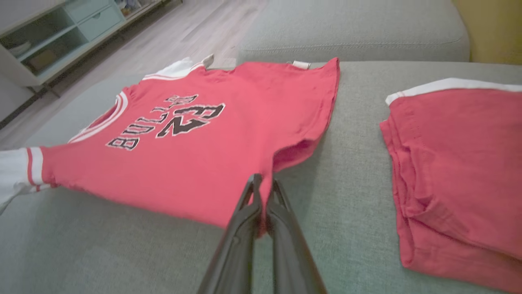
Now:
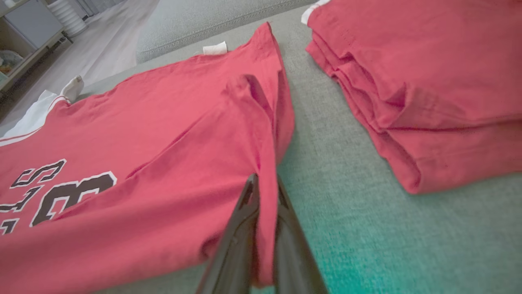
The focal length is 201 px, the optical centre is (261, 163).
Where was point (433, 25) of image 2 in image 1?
[482, 156]
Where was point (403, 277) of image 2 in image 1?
out of view
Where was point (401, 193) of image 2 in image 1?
[398, 263]
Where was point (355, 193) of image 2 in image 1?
[368, 249]
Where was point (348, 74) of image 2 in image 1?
[401, 161]
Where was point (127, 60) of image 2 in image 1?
[223, 35]
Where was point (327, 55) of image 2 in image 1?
[393, 137]
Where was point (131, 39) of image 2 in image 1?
[232, 15]
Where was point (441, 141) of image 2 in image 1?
[440, 243]
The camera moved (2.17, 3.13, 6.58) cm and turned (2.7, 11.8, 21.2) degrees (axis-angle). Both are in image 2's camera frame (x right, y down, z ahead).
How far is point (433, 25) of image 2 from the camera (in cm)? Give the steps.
Match in image 1: (482, 156)
Lens distortion: too large to triangulate
Estimated depth ~ 11.8 cm
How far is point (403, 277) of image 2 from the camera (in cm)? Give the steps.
Match in image 1: out of view, so can't triangulate
Estimated depth ~ 8.9 cm
